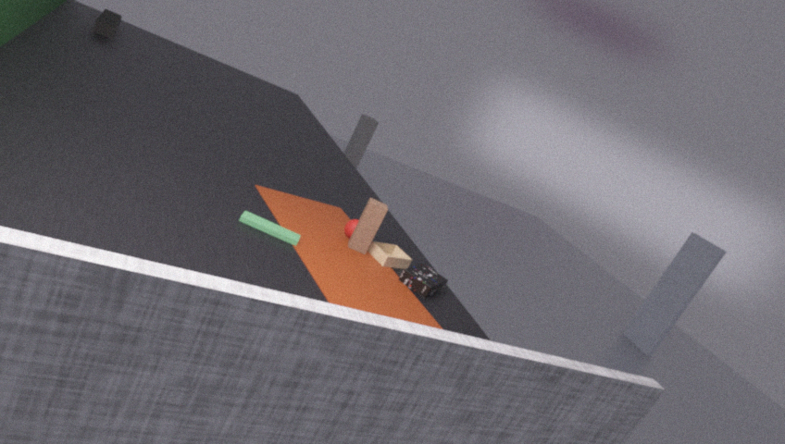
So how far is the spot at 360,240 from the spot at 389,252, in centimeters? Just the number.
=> 9.7
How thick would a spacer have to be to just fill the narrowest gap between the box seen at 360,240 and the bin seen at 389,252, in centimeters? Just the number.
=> 0.6
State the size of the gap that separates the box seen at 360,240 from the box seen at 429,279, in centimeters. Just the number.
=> 8.7
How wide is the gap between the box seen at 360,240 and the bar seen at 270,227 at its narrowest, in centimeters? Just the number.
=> 11.4
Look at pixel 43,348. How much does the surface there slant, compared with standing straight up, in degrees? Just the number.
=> 0
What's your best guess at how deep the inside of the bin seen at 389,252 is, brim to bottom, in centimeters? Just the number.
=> 2.1
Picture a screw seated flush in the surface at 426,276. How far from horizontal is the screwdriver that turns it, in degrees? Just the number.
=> 90
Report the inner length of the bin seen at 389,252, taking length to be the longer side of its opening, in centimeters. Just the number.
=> 6.4
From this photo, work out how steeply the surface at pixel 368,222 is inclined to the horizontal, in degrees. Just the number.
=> 90
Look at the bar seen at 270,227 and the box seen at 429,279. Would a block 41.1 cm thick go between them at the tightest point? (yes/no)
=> no
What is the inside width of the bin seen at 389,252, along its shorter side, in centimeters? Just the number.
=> 5.1
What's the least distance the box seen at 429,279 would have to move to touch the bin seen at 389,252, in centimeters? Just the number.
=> 1.9
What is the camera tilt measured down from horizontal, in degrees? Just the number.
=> 16
